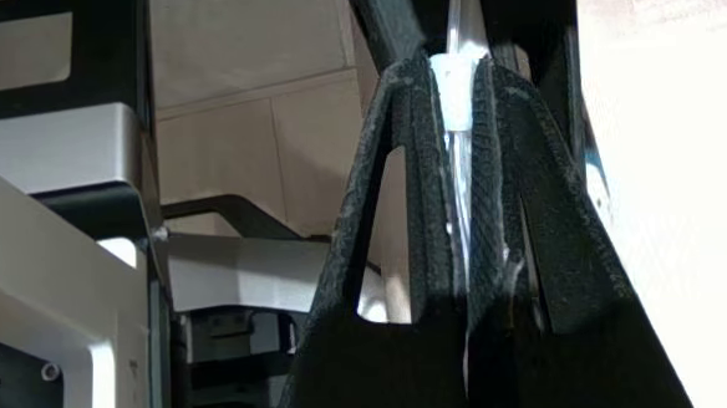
depth from camera for the point at (13, 270)
(Unit: inches)

I'd estimate 12.2 inches.

depth from camera for the point at (685, 325)
(Unit: inches)

I'd estimate 12.3 inches.

depth from camera for the point at (85, 338)
(Unit: inches)

I'd estimate 15.3 inches.

